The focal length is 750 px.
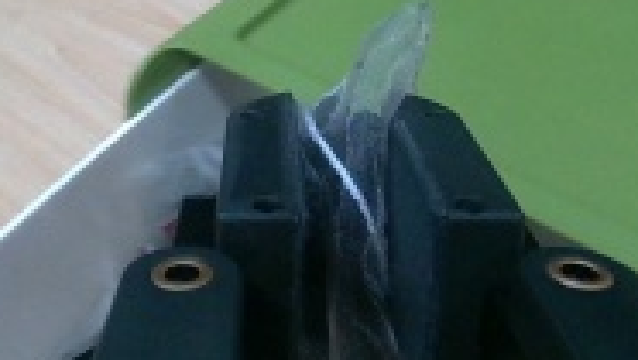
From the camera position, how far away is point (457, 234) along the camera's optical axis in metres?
0.077

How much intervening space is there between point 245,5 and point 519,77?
74 mm

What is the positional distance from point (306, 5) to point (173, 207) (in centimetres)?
6.7

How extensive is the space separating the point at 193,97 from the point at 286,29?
0.102 feet

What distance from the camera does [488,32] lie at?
19.9 cm

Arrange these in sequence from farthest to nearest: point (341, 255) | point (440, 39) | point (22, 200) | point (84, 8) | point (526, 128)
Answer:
point (84, 8), point (22, 200), point (440, 39), point (526, 128), point (341, 255)

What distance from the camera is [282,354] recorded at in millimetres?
82

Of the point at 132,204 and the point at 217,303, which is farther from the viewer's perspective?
the point at 132,204

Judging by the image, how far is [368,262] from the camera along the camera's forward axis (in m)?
0.093

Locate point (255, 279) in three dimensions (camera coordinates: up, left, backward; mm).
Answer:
(-10, 7, -80)

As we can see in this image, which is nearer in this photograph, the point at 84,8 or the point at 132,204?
the point at 132,204

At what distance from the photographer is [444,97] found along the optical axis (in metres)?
0.181

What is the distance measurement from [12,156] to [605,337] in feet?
1.042

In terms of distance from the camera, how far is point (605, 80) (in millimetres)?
185

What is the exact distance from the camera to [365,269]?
3.66 inches

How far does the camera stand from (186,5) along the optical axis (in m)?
0.417

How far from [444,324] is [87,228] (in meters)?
0.126

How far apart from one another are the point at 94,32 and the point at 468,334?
358 mm

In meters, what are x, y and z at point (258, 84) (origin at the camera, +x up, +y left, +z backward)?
(0.023, 0.015, -0.179)

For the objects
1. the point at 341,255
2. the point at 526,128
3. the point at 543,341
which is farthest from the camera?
the point at 526,128

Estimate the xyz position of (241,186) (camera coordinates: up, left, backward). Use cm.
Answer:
(-0.1, 0.9, -8.4)

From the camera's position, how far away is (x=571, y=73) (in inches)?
7.39
